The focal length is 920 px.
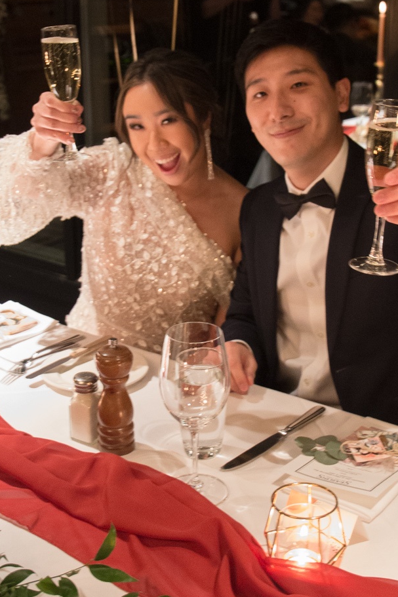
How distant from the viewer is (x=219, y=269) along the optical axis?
7.89 feet

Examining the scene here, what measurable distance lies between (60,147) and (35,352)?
0.69 metres

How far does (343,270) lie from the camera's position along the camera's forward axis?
190cm

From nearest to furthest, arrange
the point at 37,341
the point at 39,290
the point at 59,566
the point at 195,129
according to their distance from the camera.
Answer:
1. the point at 59,566
2. the point at 37,341
3. the point at 195,129
4. the point at 39,290

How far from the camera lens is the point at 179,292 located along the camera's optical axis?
2.40 meters

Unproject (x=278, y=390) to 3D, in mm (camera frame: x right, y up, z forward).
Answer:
(174, -198, 2009)

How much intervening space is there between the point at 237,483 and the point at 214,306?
1.11 m

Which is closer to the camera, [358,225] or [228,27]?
[358,225]

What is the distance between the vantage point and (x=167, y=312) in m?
2.43

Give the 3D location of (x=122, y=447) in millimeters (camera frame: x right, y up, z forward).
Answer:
(-118, -229, 1451)

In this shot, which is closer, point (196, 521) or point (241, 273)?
point (196, 521)

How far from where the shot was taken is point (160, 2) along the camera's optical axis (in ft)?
9.42

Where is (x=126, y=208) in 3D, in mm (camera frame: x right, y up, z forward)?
(-191, 240, 2410)

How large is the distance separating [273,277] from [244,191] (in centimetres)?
51

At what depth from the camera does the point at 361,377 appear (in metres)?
1.95

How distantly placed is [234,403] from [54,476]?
0.41 meters

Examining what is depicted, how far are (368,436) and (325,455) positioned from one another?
105mm

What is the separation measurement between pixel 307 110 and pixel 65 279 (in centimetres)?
171

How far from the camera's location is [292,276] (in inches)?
79.0

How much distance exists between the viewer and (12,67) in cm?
368

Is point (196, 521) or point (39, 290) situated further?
point (39, 290)

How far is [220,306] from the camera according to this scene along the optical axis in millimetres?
2443

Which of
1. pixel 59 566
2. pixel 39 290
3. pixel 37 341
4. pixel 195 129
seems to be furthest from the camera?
pixel 39 290
